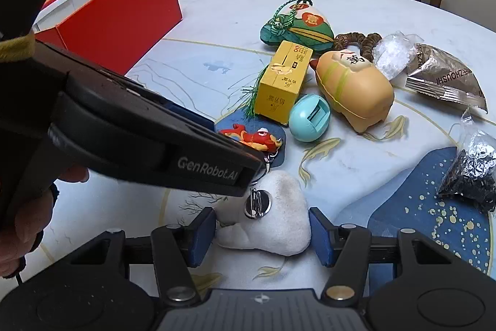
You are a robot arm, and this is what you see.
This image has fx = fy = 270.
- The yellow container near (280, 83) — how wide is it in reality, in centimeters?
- 3.0 centimeters or so.
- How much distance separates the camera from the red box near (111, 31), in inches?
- About 10.2 inches.
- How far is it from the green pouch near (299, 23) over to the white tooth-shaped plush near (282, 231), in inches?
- ~8.7 inches
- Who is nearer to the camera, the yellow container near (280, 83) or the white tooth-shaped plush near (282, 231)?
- The white tooth-shaped plush, I think.
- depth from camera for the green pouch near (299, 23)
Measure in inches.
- Depth: 10.3 inches.
